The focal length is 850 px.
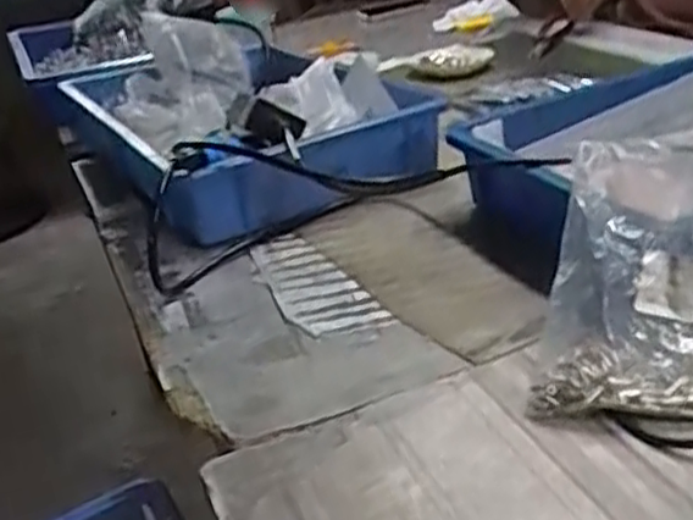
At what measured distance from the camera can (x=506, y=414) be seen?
0.502 metres

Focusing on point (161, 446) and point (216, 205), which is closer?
point (216, 205)

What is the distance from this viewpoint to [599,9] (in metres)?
1.172

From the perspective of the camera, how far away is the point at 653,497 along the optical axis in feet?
1.412

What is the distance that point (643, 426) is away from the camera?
47.0 centimetres

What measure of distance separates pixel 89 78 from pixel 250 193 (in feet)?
1.333

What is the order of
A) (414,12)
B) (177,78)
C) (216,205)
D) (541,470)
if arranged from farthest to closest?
(414,12)
(177,78)
(216,205)
(541,470)

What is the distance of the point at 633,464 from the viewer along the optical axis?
454 mm

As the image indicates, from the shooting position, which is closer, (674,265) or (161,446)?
(674,265)

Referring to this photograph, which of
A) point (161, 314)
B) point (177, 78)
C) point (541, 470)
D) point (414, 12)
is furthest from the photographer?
point (414, 12)

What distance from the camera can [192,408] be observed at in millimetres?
543

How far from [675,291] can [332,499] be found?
23.2 centimetres

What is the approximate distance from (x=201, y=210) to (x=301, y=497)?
0.340m

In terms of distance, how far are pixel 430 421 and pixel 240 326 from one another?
0.600ft

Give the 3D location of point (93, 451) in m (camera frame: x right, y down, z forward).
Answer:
(-0.429, 0.324, 1.466)

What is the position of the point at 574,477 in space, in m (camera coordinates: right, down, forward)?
(0.123, 0.117, 0.452)

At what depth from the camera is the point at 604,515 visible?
0.421 meters

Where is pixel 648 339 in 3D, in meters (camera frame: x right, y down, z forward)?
(0.177, 0.047, 0.488)

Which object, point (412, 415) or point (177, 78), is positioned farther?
point (177, 78)

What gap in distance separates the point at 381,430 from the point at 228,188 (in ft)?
1.013

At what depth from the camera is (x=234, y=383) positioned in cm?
56.9

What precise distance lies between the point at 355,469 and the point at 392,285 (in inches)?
8.32

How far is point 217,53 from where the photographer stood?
3.259 ft
